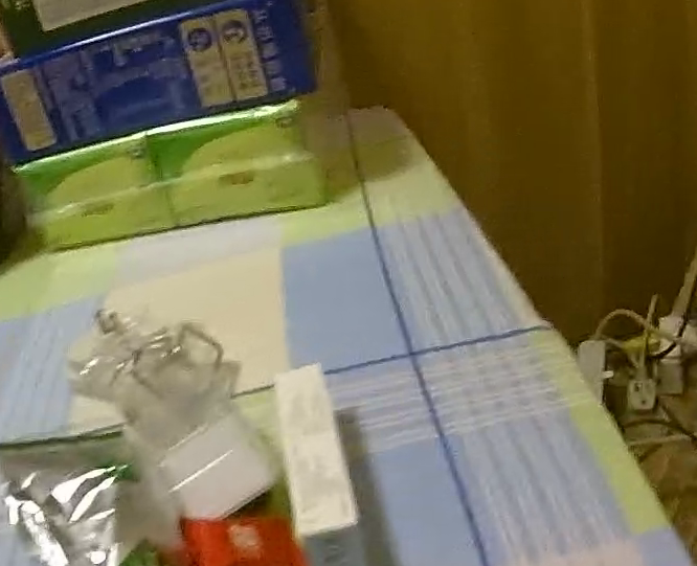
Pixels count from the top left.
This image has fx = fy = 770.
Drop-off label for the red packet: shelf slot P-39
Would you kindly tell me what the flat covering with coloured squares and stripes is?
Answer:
It is a checked cloth covering the table.
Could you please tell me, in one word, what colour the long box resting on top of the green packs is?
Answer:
Blue
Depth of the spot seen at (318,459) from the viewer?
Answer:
357 millimeters.
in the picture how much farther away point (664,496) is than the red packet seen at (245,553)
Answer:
418 millimeters.
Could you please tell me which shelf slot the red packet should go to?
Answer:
Shelf slot P-39
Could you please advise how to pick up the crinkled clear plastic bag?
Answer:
Pinch it gently and lift slowly.
